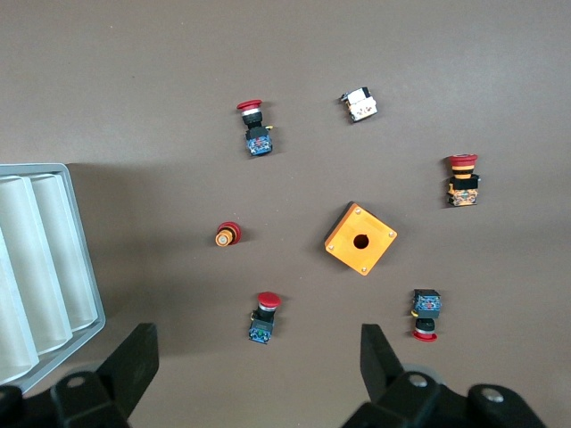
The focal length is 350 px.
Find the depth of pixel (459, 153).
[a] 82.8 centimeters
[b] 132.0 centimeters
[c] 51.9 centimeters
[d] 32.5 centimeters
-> c
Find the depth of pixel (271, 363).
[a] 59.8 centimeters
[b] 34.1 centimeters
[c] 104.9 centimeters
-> a
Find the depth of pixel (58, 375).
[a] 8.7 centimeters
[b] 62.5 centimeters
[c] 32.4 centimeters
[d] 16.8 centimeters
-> b
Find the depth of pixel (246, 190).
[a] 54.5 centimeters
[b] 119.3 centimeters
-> a
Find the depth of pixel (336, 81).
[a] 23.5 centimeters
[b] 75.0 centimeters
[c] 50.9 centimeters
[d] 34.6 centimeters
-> c
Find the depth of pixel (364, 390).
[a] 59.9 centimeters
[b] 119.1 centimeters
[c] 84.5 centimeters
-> a
